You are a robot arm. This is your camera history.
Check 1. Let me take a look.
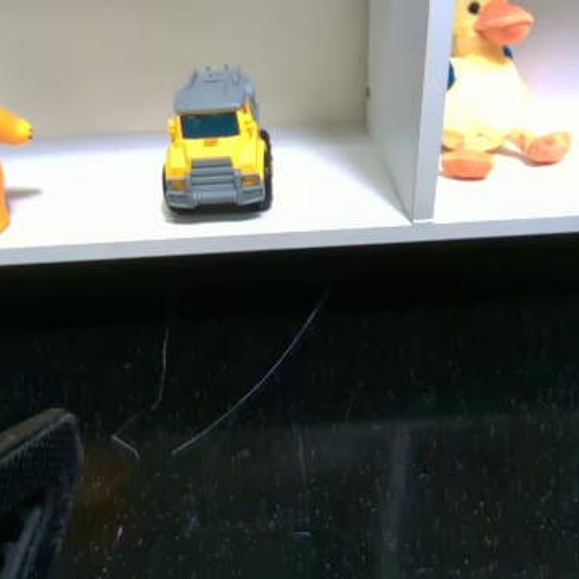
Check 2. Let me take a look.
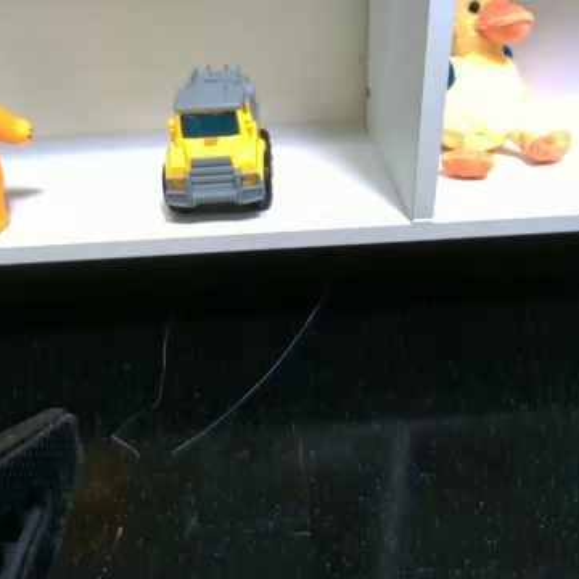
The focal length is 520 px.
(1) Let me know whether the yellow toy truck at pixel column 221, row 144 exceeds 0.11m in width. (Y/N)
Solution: N
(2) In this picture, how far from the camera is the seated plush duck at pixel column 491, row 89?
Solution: 0.354m
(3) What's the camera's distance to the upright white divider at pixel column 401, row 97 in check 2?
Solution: 0.309m
